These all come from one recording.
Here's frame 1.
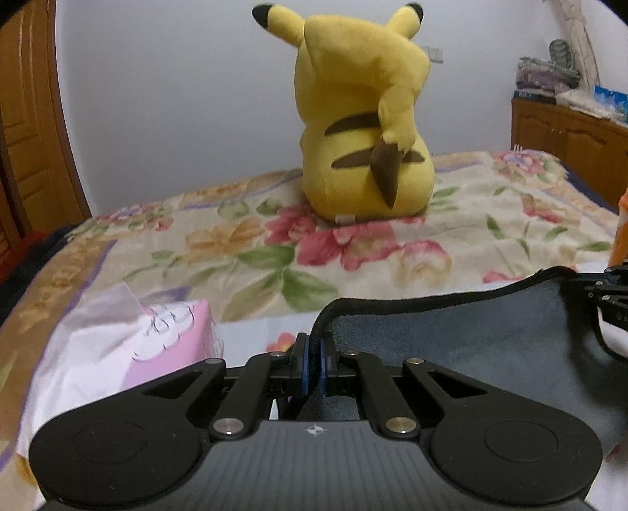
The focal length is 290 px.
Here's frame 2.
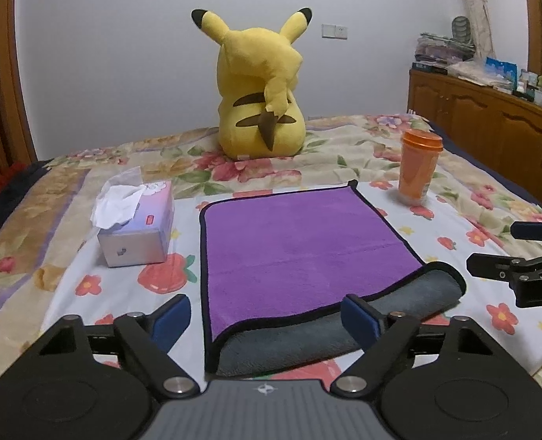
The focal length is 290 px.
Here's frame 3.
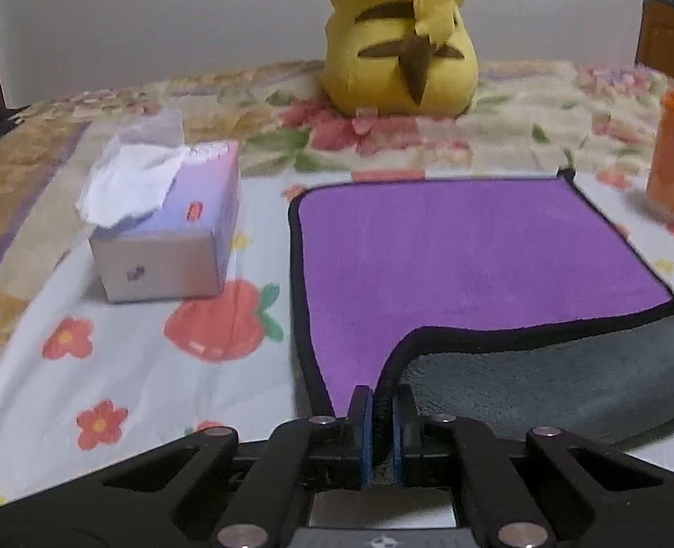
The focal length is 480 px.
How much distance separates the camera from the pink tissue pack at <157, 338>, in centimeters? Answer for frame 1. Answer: 17.2
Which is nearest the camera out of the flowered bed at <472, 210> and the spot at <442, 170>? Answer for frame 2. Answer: flowered bed at <472, 210>
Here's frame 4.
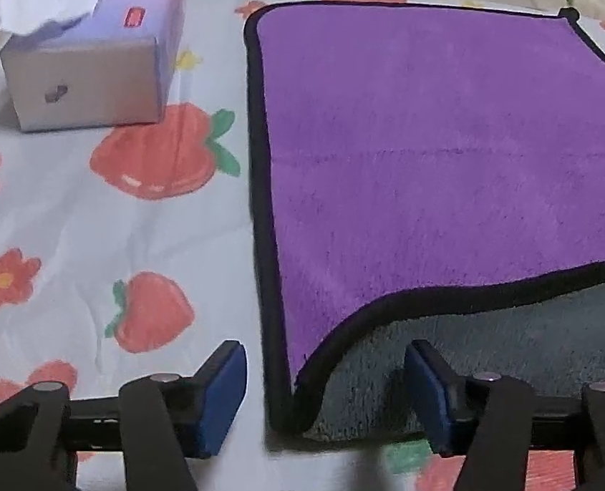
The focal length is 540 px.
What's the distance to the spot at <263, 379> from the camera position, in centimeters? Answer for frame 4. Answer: 19.2
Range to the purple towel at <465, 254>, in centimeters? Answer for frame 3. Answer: 35.8
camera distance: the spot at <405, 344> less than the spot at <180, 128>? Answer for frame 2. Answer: Yes
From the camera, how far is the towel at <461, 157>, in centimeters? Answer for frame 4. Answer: 27.6
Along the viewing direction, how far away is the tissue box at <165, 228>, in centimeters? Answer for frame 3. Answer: 29.6
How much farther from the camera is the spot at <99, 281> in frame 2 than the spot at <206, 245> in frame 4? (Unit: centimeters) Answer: 10.7
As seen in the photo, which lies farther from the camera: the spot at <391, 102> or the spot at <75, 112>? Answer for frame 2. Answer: spot at <391, 102>
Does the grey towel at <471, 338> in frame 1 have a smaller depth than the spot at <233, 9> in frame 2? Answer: Yes
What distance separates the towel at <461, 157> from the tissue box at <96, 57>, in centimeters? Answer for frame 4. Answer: 20.2
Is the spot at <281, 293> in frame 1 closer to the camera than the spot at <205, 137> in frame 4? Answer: No
